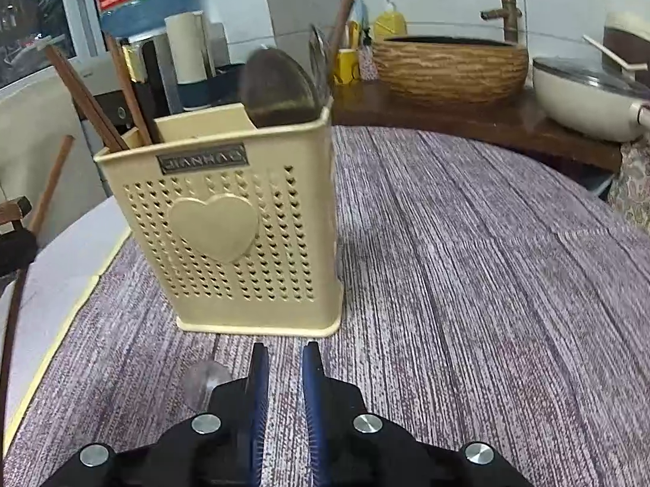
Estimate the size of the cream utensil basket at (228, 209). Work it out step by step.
Physical size ≈ 16.8 cm
Edges: (210, 108), (226, 332)
Size in the image = √((226 - 210)² + (332 - 108)²) = 225 px
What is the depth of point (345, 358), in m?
0.24
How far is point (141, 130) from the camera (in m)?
0.24
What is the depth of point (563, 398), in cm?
17.4
